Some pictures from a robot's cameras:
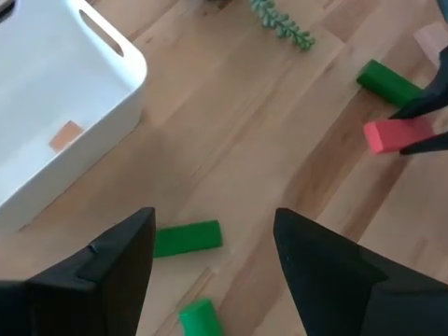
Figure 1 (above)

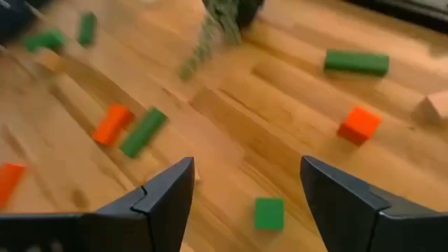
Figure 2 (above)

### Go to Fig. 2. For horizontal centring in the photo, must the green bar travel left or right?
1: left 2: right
2

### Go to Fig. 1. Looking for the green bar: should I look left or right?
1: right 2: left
1

